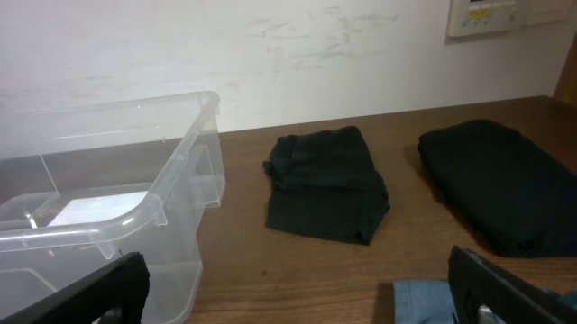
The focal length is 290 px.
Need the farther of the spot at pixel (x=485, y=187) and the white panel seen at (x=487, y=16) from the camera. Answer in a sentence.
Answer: Between the spot at pixel (x=485, y=187) and the white panel seen at (x=487, y=16), the more distant from the lens is the white panel seen at (x=487, y=16).
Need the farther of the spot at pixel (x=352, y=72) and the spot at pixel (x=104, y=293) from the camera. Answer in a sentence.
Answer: Between the spot at pixel (x=352, y=72) and the spot at pixel (x=104, y=293), the more distant from the lens is the spot at pixel (x=352, y=72).
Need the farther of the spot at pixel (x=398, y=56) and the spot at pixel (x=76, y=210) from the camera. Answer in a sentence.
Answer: Between the spot at pixel (x=398, y=56) and the spot at pixel (x=76, y=210), the more distant from the lens is the spot at pixel (x=398, y=56).
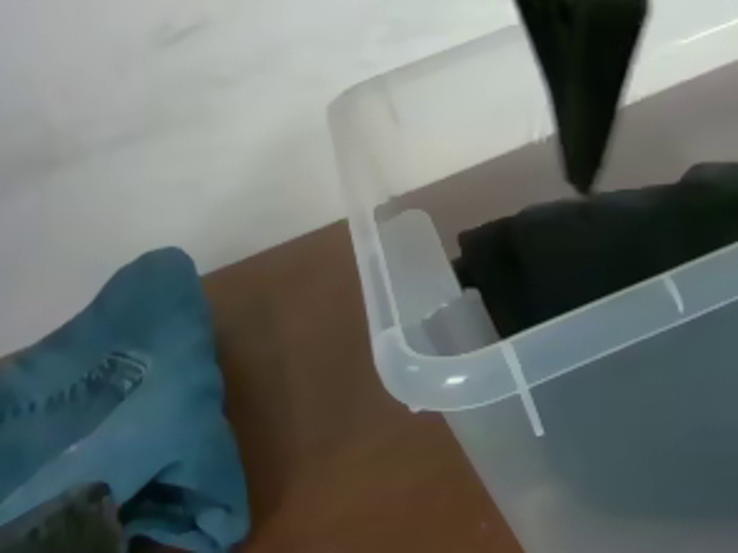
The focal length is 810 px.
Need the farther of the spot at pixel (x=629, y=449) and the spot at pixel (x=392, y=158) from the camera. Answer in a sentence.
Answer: Between the spot at pixel (x=629, y=449) and the spot at pixel (x=392, y=158), the more distant from the lens is the spot at pixel (x=392, y=158).
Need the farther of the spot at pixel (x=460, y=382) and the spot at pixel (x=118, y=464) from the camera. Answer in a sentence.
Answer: Between the spot at pixel (x=460, y=382) and the spot at pixel (x=118, y=464), the more distant from the lens is the spot at pixel (x=118, y=464).
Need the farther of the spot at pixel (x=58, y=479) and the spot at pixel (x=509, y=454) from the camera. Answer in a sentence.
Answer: Between the spot at pixel (x=58, y=479) and the spot at pixel (x=509, y=454), the more distant from the lens is the spot at pixel (x=58, y=479).
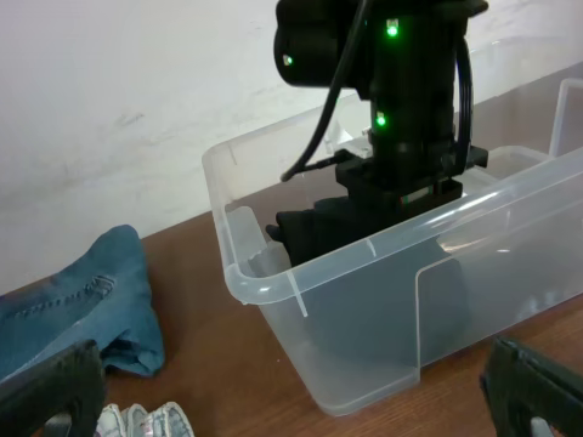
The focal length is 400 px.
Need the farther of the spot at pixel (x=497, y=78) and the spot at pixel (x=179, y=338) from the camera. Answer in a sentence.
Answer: Between the spot at pixel (x=497, y=78) and the spot at pixel (x=179, y=338), the more distant from the lens is the spot at pixel (x=497, y=78).
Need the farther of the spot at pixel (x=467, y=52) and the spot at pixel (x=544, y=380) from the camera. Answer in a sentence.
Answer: Between the spot at pixel (x=467, y=52) and the spot at pixel (x=544, y=380), the more distant from the lens is the spot at pixel (x=467, y=52).
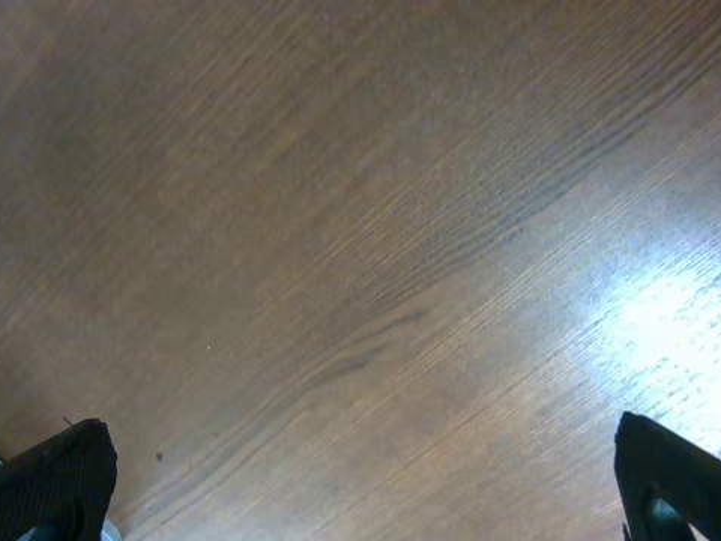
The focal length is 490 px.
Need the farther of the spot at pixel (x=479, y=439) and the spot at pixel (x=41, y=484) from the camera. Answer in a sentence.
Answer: Between the spot at pixel (x=479, y=439) and the spot at pixel (x=41, y=484), the more distant from the lens is the spot at pixel (x=479, y=439).
